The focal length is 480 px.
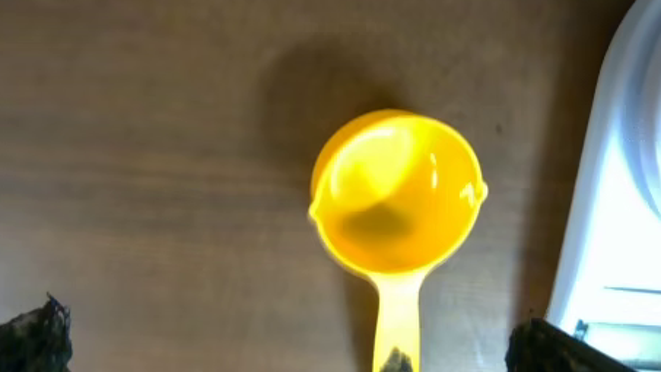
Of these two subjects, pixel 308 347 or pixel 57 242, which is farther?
pixel 308 347

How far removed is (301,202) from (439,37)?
0.093m

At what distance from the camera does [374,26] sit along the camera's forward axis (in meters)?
0.200

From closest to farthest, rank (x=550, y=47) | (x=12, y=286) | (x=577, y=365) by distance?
(x=577, y=365) → (x=12, y=286) → (x=550, y=47)

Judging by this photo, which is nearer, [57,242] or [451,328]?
[57,242]

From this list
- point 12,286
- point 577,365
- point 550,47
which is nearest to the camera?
point 577,365

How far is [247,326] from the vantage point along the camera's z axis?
0.212 metres

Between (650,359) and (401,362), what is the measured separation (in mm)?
119

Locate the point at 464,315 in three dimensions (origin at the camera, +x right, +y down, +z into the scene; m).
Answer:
(0.063, 0.061, 0.231)

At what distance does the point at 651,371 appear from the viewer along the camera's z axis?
0.768 ft

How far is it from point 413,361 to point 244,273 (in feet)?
0.275

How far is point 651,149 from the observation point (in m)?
0.194

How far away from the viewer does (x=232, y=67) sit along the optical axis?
0.629 ft

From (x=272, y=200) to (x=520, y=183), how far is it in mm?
114

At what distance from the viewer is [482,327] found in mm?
233

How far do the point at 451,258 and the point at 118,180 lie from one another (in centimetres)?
15.2

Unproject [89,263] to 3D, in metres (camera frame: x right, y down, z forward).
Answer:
(-0.102, 0.033, 0.195)

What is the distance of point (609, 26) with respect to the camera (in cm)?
21.9

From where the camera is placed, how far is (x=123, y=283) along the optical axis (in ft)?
0.652

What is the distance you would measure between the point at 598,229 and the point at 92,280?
0.710 ft

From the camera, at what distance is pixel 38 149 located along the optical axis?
0.601ft

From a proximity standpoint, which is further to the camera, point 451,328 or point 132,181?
point 451,328

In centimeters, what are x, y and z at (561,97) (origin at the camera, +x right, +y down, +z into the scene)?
(10.4, -4.1, 22.0)
